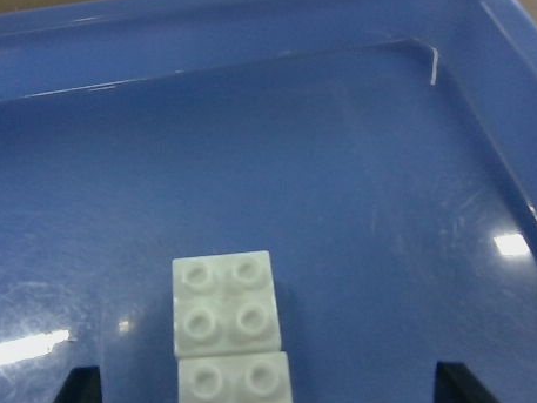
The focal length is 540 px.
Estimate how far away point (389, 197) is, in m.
0.214
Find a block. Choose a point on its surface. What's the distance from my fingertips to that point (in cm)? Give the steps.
Where the fingertips would meet: at (265, 381), depth: about 16.0 cm
Block: at (223, 293), depth: about 17.1 cm
Forward = object depth - fingertip depth = 17.1 - 16.0 = 1.1 cm
Right of the fingertips: about -1.2 cm
Down from the fingertips: about -2.4 cm
Distance = sqrt(forward^2 + right^2 + down^2) = sqrt(1.1^2 + (-1.2)^2 + (-2.4)^2) = 2.9 cm
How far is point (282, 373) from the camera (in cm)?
15.7
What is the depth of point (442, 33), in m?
0.253
